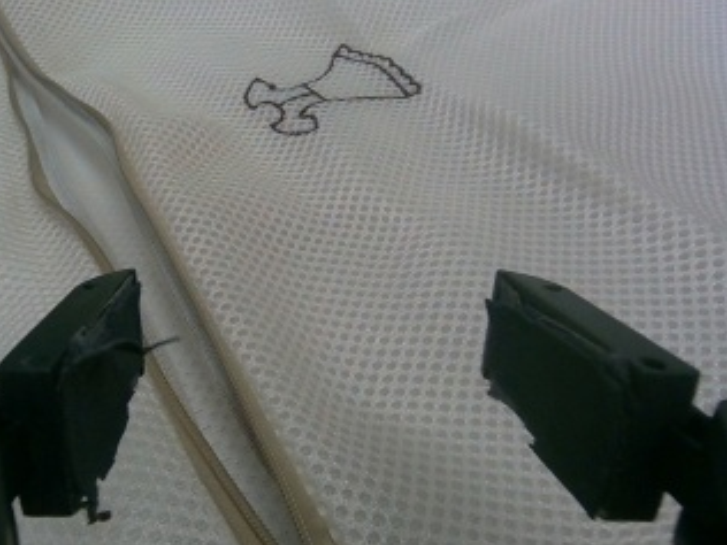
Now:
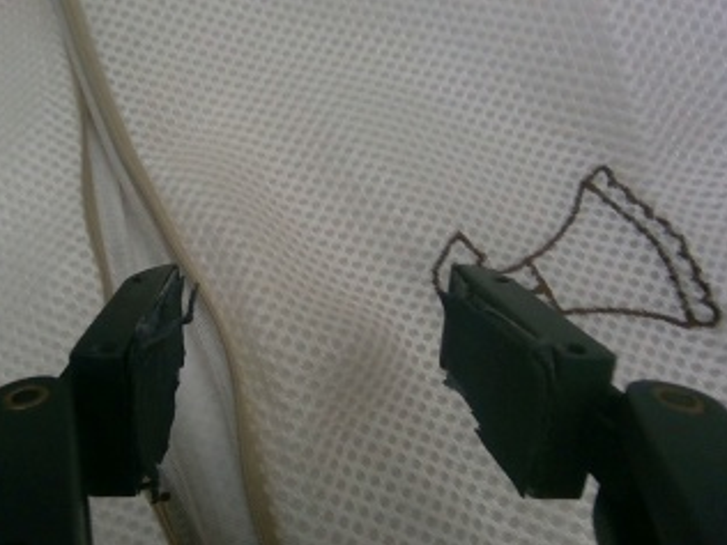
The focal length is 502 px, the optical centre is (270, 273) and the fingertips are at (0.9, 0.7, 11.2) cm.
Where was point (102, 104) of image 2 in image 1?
[21, 55]
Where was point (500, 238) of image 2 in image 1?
[284, 78]
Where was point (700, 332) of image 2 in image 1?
[412, 98]
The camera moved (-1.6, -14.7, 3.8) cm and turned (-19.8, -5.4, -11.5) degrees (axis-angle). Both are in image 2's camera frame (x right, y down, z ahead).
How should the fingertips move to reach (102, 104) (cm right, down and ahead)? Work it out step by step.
In image 1: (21, 55)
Lens distortion: small
Without the rotation = (21, 55) rotated by (19.8, 5.4, 11.5) degrees = (97, -239)
Parallax in y = -239 - 104 = -343 px
Pixels from centre = -239 - 273 = -512 px
Depth = (focal length * move down - pixels from centre * move ahead) / parallax = (502 * (-14.7) - (-512) * 3.8) / (-343) = (-7379.4 - (-1945.6)) / (-343) = -5433.8 / (-343) = 15.8 cm
Right of the camera = (x - centre x) * depth / focal length = (102 - 270) * 15.8 / 502 = -5.3 cm
Down from the camera = (y - centre y) * depth / focal length = (104 - 273) * 15.8 / 502 = -5.3 cm
Offset = (right, down, depth) - fingertips = (-5.3, -5.3, 15.8) - (0.9, 0.7, 11.2) = (-6.2, -6.0, 4.6) cm
If I closed now, would that point be between the fingertips? no
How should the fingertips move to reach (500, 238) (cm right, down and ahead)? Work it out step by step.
In image 1: (284, 78)
Lens distortion: small
Without the rotation = (284, 78) rotated by (19.8, 5.4, 11.5) degrees = (409, -152)
Parallax in y = -152 - 238 = -390 px
Pixels from centre = -152 - 273 = -425 px
Depth = (focal length * move down - pixels from centre * move ahead) / parallax = (502 * (-14.7) - (-425) * 3.8) / (-390) = (-7379.4 - (-1615)) / (-390) = -5764.4 / (-390) = 14.8 cm
Right of the camera = (x - centre x) * depth / focal length = (500 - 270) * 14.8 / 502 = 6.8 cm
Down from the camera = (y - centre y) * depth / focal length = (238 - 273) * 14.8 / 502 = -1.0 cm
Offset = (right, down, depth) - fingertips = (6.8, -1.0, 14.8) - (0.9, 0.7, 11.2) = (5.9, -1.7, 3.6) cm
If I closed now, would that point be between the fingertips? no
